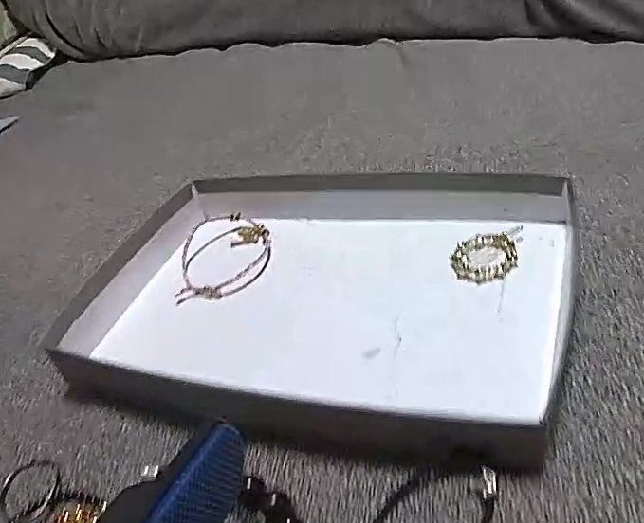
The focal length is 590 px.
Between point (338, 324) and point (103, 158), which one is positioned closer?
point (338, 324)

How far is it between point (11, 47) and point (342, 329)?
1132mm

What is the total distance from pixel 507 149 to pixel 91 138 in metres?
0.52

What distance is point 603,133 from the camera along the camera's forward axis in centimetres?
44.5

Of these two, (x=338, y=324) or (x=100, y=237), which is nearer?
(x=338, y=324)

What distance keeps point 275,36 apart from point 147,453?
2.282 ft

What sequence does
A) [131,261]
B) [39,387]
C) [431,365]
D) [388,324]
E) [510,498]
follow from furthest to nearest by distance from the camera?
1. [131,261]
2. [39,387]
3. [388,324]
4. [431,365]
5. [510,498]

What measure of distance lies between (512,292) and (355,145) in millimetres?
247

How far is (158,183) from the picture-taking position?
0.55 metres

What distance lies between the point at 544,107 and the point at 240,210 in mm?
292

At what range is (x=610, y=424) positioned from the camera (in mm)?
229

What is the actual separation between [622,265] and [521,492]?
16.6cm

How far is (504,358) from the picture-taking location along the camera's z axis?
0.913ft

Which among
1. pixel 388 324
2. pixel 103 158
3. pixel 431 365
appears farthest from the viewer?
pixel 103 158

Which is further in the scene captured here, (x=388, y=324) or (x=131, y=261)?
(x=131, y=261)

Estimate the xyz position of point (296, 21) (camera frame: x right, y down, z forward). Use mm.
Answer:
(-51, -352, 816)

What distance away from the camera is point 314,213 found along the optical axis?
0.43 meters

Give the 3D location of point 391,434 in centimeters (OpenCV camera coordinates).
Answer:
(2.7, 7.2, 23.7)

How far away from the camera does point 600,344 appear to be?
26.8cm

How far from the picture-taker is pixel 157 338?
366 mm

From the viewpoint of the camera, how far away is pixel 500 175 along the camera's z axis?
1.163ft

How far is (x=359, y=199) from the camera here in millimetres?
406

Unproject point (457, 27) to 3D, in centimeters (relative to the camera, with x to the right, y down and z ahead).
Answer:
(16.6, -30.9, 71.0)
